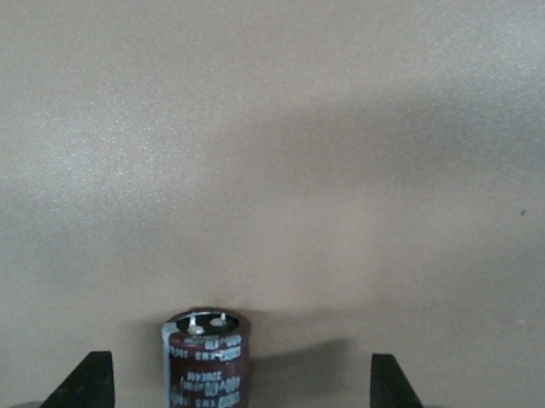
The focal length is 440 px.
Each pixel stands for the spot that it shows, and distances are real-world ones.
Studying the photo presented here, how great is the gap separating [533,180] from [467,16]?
60 millimetres

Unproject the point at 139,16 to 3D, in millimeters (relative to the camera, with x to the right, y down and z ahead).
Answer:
(-47, -66, 153)

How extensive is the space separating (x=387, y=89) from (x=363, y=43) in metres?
0.018

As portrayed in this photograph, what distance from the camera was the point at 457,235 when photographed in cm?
15.6

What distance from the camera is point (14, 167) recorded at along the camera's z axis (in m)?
0.163

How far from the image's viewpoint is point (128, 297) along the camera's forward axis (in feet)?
0.547

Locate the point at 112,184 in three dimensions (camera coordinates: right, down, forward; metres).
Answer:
(-0.059, -0.007, 0.162)

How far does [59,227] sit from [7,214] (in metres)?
0.021

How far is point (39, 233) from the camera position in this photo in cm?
16.6

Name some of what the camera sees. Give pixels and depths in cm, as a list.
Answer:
- dark brown capacitor (208, 393): 13.8 cm

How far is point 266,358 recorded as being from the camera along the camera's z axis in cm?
16.6

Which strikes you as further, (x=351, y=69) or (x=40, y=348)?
(x=40, y=348)

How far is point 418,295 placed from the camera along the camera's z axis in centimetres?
15.9

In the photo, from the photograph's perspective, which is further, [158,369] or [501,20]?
[158,369]

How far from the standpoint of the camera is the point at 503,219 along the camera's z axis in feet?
0.506

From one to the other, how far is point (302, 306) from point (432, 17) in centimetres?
11.0

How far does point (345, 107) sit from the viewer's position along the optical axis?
0.153m
